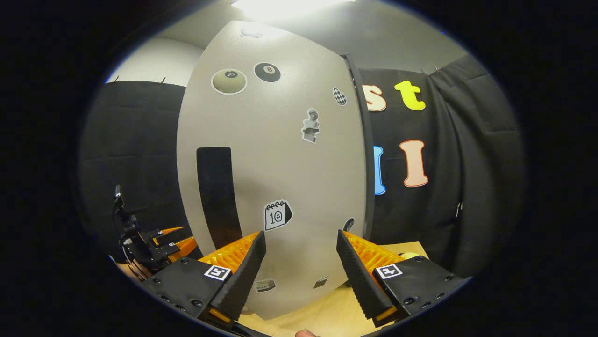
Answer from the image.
What is the depth separation between the spot at pixel (402, 261) and the spot at pixel (412, 150), the farther of the two in inches? Answer in JSON.
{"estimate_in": 22.7}
What is the depth separation between the spot at pixel (195, 162) and the spot at pixel (388, 89), the farther of the two in inches? Answer in JSON.
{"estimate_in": 22.6}
Along the viewing direction, how far away is the spot at pixel (415, 236) in inches? Answer in JSON.
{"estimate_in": 24.2}
Is the spot at pixel (373, 225) less than 20 inches from the camera? Answer in JSON.
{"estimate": false}
Could you estimate how far the spot at pixel (381, 170) is from the camera in inches? Answer in JSON.
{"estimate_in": 28.0}
How far from the spot at pixel (412, 150) is the spot at pixel (381, 170) in inches? Answer in JSON.
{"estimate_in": 9.2}
